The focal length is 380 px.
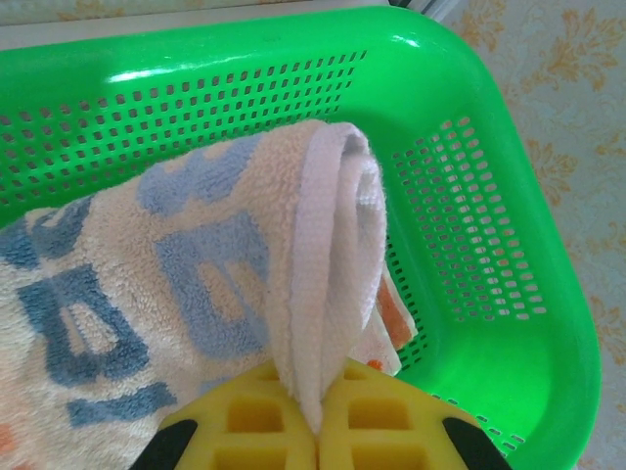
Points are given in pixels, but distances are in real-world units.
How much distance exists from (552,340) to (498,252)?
58 millimetres

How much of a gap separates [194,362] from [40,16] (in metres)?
0.261

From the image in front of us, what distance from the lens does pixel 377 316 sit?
23.3 centimetres

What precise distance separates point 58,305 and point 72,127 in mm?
86

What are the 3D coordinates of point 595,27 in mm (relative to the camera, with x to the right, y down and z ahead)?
(188, -138, 257)

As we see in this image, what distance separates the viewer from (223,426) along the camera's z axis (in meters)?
0.062

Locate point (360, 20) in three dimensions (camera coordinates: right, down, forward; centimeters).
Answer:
(2.3, -11.1, 19.9)

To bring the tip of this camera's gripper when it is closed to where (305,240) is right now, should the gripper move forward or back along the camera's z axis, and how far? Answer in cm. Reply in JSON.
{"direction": "back", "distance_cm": 2.5}

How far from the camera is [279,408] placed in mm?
69

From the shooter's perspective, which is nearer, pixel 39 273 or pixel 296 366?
pixel 296 366

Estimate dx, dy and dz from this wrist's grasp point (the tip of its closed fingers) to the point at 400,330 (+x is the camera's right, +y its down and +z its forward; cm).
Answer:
(5.5, 3.0, 15.8)

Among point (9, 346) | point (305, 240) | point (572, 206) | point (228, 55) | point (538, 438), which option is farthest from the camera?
point (572, 206)

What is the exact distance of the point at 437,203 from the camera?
0.263 metres

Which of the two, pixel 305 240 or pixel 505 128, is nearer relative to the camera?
pixel 305 240

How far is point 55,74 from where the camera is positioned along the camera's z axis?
14.7cm

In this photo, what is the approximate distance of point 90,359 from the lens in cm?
12.8

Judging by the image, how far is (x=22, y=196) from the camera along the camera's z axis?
0.631 ft

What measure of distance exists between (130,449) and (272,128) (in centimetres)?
18.4

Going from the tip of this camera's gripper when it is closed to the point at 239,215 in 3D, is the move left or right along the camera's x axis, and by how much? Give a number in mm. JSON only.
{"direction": "left", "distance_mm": 18}

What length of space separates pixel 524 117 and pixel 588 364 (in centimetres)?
20.5

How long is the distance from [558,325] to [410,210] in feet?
0.383

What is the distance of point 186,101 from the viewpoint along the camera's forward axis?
0.186 meters

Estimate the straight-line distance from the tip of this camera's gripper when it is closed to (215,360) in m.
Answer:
0.040

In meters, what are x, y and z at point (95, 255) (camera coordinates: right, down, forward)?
(-0.072, 0.008, 0.123)

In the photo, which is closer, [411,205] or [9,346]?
[9,346]

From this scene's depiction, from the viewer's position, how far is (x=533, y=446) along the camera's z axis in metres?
0.202

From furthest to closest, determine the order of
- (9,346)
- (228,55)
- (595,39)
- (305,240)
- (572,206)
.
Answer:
(572,206) → (595,39) → (228,55) → (9,346) → (305,240)
